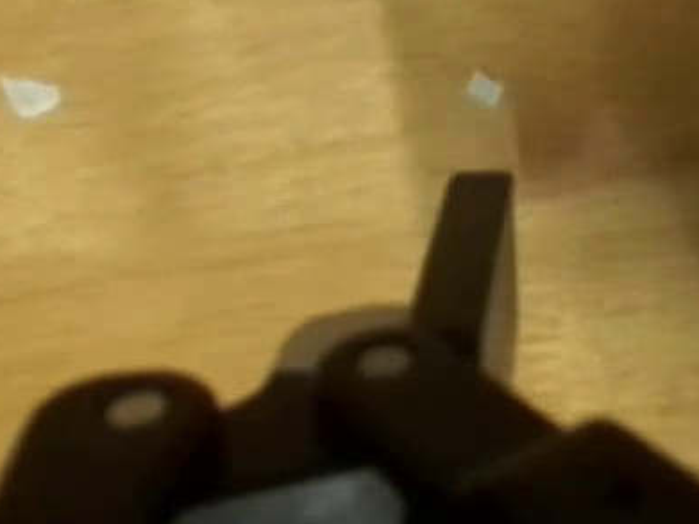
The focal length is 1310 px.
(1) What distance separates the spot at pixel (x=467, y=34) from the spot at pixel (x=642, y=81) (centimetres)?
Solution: 2.4cm
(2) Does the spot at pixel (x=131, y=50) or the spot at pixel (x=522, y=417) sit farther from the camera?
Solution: The spot at pixel (x=131, y=50)
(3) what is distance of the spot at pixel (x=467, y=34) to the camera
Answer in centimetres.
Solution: 17.6cm
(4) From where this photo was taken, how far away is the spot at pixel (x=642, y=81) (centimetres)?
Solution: 17.2cm
